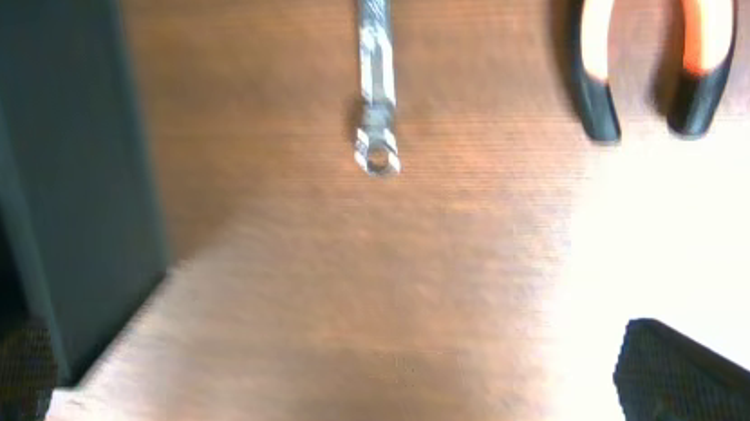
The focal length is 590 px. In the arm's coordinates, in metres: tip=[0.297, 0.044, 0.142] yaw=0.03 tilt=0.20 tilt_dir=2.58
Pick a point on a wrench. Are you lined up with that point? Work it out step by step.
Wrench: at (378, 158)
Where the gripper would land: (399, 100)
Error right in the image ≈ -0.008 m
Error up in the image ≈ -0.026 m
Image right, in the arm's axes = (cos(yaw), sin(yaw)) = (cos(0.03), sin(0.03)) = (1.000, 0.030)
Image up, in the arm's axes = (-sin(yaw), cos(yaw)) = (-0.030, 1.000)
Move = error right × image right + error up × image up = -0.008 × (1.000, 0.030) + (-0.026) × (-0.030, 1.000) = (-0.007, -0.026) m
Target = tip + move = (0.297, 0.044) + (-0.007, -0.026) = (0.290, 0.018) m
Length of the move = √((-0.007)² + (-0.026)²) = 0.027 m
Lined up (within 0.02 m)? 0.027 ≥ 0.02, so no
